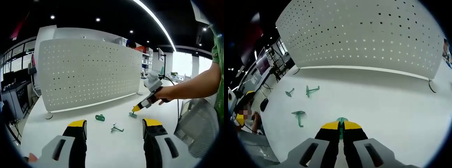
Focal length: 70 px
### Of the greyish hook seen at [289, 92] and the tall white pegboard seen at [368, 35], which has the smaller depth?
the tall white pegboard

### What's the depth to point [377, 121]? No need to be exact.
approximately 12 centimeters

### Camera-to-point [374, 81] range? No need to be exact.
approximately 20 centimeters

